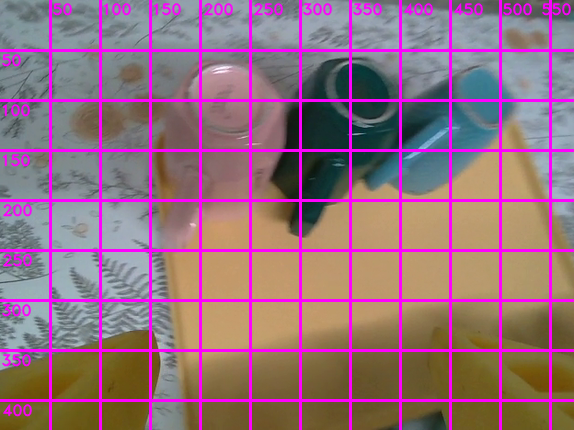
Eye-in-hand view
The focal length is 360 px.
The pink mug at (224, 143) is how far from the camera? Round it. 0.20m
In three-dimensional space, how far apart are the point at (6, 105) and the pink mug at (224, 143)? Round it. 0.22m
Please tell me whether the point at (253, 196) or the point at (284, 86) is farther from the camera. The point at (284, 86)
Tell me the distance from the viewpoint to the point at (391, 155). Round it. 0.28m
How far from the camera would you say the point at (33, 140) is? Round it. 0.28m
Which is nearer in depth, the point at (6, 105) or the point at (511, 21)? The point at (6, 105)
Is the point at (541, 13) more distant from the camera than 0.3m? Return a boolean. True
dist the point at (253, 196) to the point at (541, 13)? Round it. 0.52m
